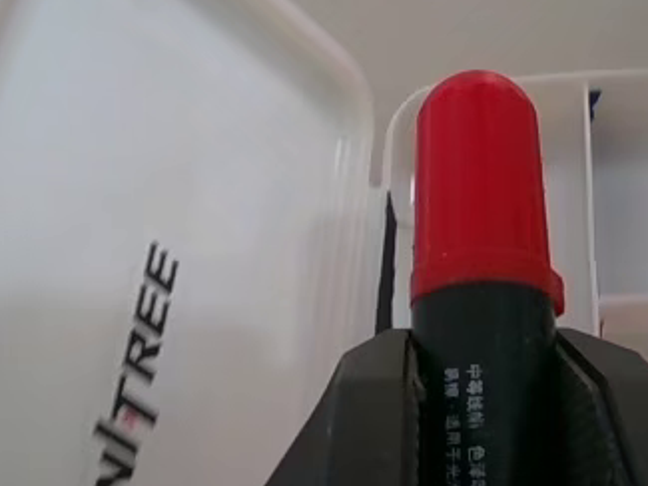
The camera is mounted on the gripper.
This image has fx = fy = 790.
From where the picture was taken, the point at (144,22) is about 15 cm away.
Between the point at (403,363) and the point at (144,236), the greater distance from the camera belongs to the point at (144,236).
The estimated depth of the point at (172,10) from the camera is 16 cm.
